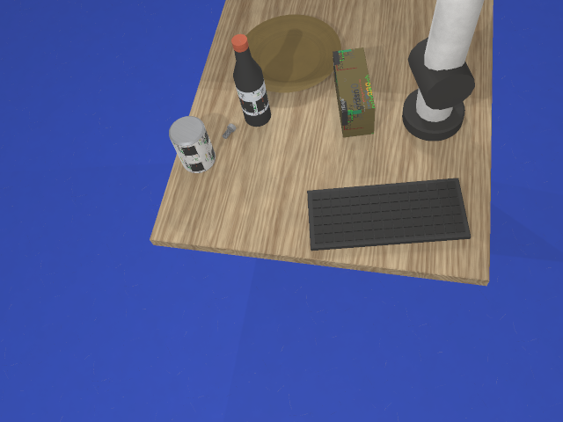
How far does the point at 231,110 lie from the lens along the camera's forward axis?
1.287 metres

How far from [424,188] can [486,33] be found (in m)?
0.456

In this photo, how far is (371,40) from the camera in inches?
52.74

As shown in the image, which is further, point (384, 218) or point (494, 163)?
point (494, 163)

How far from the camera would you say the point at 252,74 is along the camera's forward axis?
3.688 ft

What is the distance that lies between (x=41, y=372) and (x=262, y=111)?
55.02 inches

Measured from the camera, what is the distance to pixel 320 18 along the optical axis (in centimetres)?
139.4

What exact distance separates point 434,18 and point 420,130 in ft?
0.830

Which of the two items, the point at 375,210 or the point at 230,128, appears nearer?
the point at 375,210

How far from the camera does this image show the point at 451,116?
3.826 ft

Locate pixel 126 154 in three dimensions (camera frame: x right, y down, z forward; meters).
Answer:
(-0.673, -0.246, 2.453)

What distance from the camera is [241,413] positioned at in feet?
6.164

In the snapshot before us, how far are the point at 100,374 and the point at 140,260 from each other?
1.445 feet

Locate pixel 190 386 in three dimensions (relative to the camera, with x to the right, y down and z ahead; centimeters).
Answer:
(-31.2, 60.2, 194.2)

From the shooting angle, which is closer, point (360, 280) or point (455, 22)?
point (455, 22)

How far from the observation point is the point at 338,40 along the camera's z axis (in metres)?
1.319

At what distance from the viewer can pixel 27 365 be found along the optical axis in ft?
6.714
